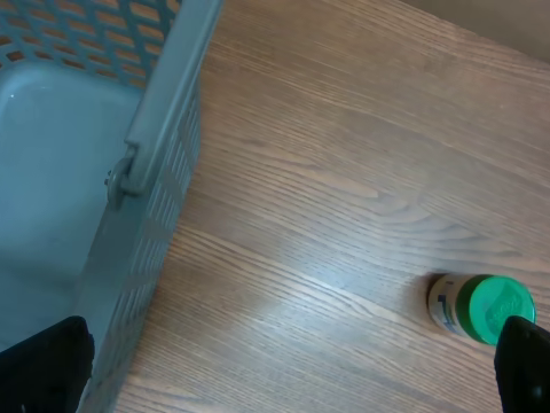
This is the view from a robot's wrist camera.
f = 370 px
Find the depth of the spot at x=170, y=77. 15.2 cm
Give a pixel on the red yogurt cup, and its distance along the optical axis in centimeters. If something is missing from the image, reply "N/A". N/A
Looking at this photo, is the basket at x=165, y=137 farther from the camera than the spot at x=89, y=235? (Y/N)
If something is missing from the image, reply "N/A". N
